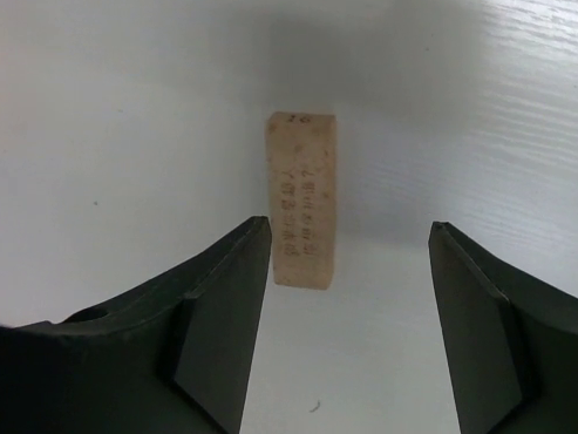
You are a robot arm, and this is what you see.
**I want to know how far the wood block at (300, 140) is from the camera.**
approximately 0.173 meters

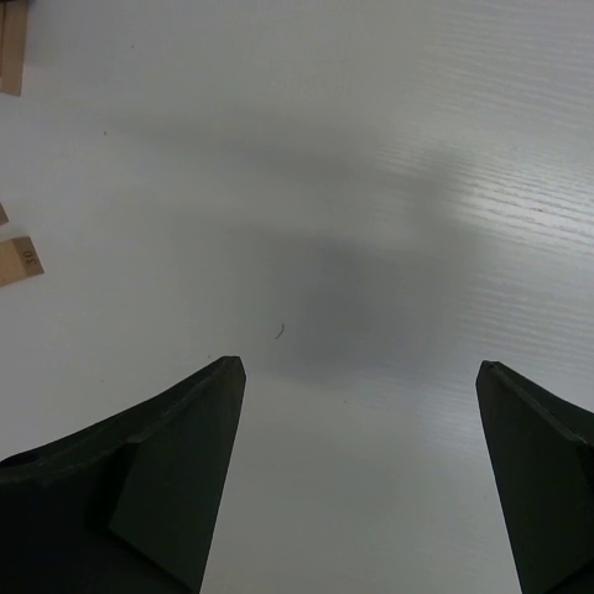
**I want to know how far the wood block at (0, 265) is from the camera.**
approximately 0.295 meters

